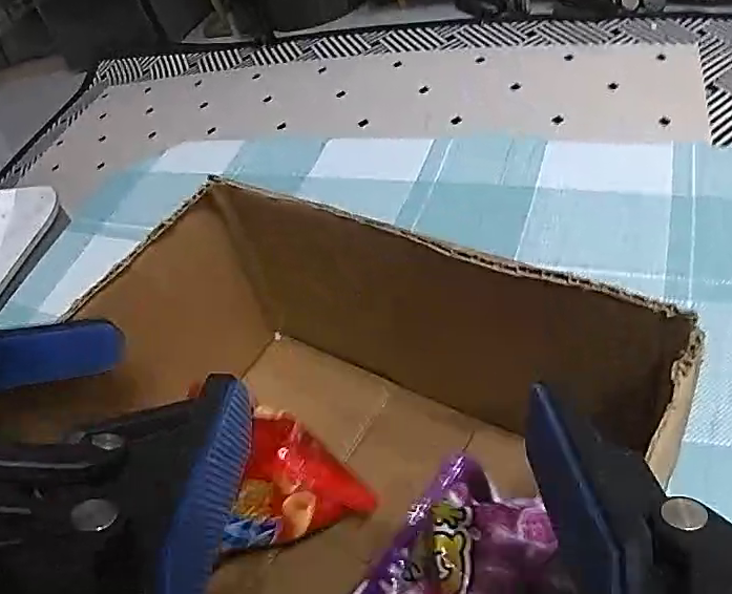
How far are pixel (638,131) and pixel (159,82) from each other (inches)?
About 61.9 inches, straight-line.
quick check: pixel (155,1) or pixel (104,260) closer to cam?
Pixel (104,260) is closest.
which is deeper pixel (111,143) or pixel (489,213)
Pixel (111,143) is further.
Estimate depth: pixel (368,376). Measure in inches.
About 12.7 inches from the camera.
